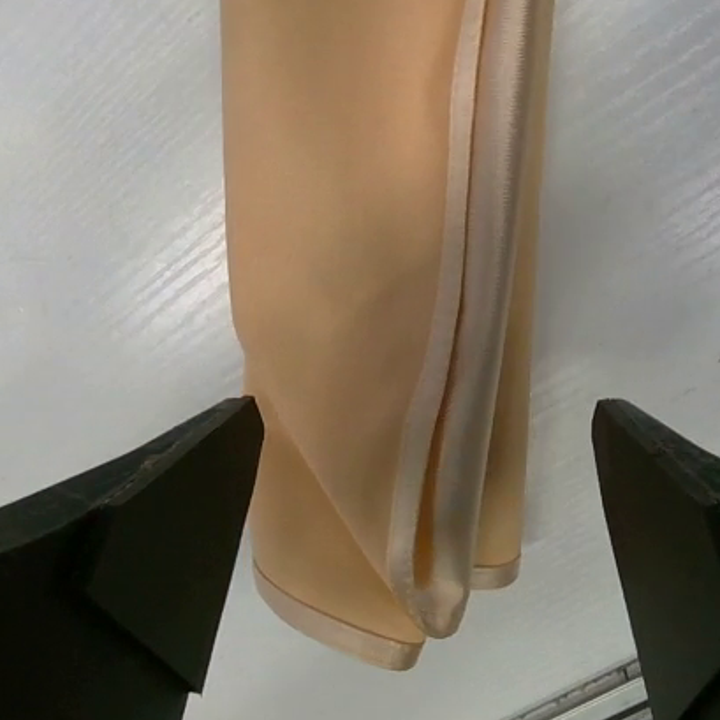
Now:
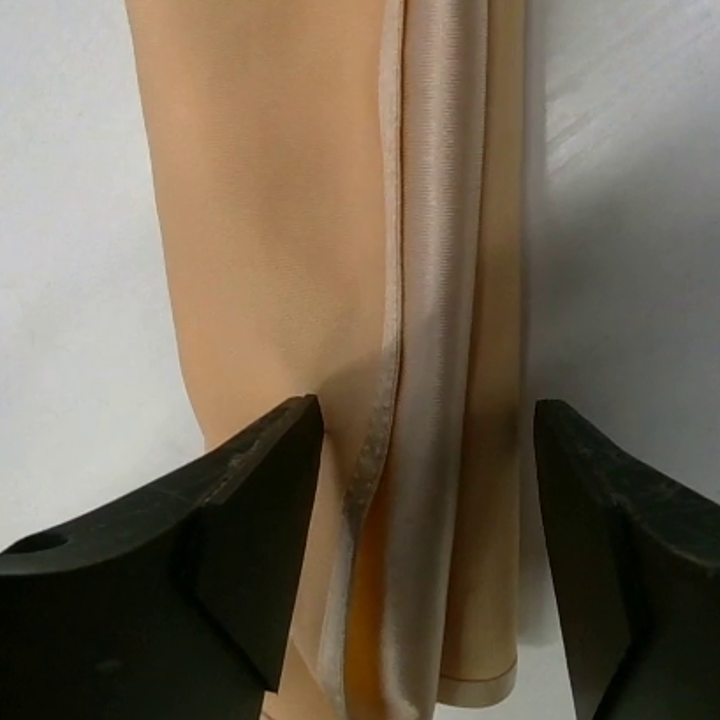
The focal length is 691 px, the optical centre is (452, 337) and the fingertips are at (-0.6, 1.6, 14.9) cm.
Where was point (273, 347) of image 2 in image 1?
[323, 288]
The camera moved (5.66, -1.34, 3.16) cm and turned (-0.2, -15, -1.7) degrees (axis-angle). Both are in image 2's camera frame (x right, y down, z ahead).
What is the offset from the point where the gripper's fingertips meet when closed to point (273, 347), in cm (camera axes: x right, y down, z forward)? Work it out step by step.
Match in image 1: (323, 288)
Lens distortion: small
Without the rotation = (323, 288) rotated by (0.2, 15, 1.7) degrees = (507, 285)
Parallax in x = 507 − 273 = 234 px
Pixels from centre = 507 − 452 = 55 px
Depth = (focal length × move right − pixels from centre × move ahead) ÷ parallax = (691 × 5.66 − 55 × 3.16) ÷ 234 = (3911.06 − 173.8) ÷ 234 = 3737.26 ÷ 234 = 16.0 cm
Right of the camera = (x − centre x) × depth ÷ focal length = (273 − 452) × 16.0 ÷ 691 = -4.1 cm
Down from the camera = (y − centre y) × depth ÷ focal length = (347 − 337) × 16.0 ÷ 691 = 0.2 cm
Offset = (right, down, depth) − fingertips = (-4.1, 0.2, 16.0) − (-0.6, 1.6, 14.9) = (-3.5, -1.4, 1.1) cm
Between the fingers? no
